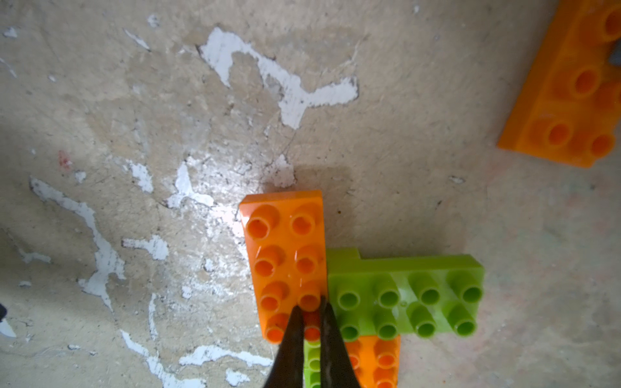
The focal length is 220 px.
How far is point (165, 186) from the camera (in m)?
0.10
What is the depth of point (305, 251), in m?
0.09
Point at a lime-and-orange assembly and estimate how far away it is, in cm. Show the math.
Location: (393, 296)
Edge pixels: (254, 289), (482, 289)
Span in the image = 482 - 254 = 228 px
Physical span ≈ 9.3 cm
Distance from the camera = focal length * physical span / span in the image = 220 * 9.3 / 228 = 9.0 cm
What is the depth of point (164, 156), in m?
0.10
